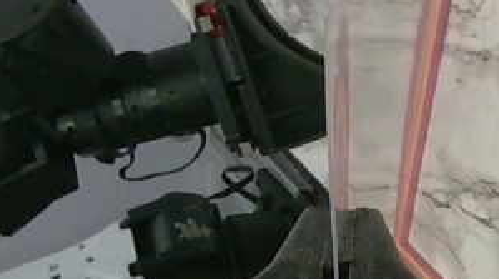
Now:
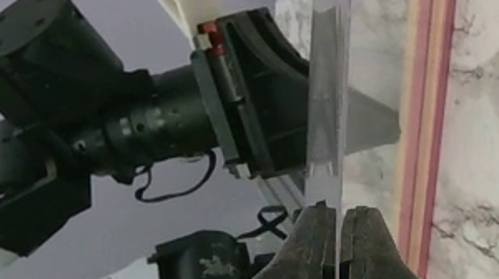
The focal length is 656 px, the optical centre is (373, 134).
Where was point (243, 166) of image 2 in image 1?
[246, 145]
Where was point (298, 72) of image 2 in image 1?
moved
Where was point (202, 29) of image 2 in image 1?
moved
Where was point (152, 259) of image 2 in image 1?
[125, 224]
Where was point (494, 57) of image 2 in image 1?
out of view
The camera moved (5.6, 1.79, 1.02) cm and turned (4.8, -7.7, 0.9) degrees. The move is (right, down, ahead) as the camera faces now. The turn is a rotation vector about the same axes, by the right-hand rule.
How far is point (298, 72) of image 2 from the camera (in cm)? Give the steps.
Match in image 1: it moved, so can't triangulate
Depth by eye: about 41.0 cm
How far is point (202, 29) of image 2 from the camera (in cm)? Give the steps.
Match in image 1: it moved, so can't triangulate
Depth by eye: about 38.8 cm
